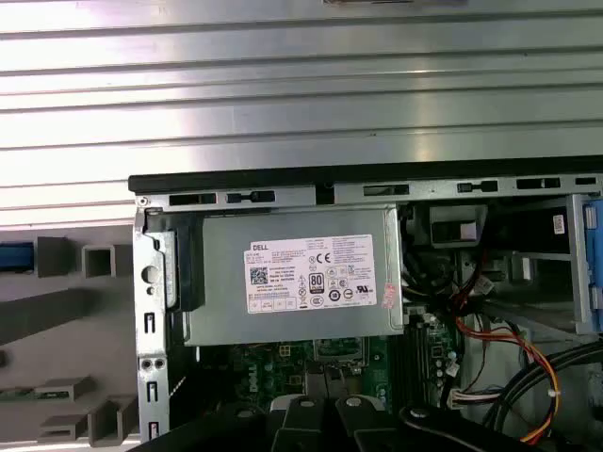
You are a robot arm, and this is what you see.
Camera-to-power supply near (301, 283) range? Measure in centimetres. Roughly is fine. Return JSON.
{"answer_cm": 22}
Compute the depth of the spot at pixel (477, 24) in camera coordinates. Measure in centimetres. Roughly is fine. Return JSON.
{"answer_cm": 39}
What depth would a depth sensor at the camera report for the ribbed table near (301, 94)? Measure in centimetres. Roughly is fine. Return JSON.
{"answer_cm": 39}
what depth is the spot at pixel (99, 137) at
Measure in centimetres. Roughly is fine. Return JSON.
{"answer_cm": 38}
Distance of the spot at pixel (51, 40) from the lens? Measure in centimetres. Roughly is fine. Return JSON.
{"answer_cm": 38}
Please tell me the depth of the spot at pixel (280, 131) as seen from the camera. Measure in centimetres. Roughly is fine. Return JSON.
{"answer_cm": 39}
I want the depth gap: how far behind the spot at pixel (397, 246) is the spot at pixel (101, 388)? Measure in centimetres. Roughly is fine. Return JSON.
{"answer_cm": 14}
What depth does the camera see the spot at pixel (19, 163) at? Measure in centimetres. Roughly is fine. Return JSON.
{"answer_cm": 38}
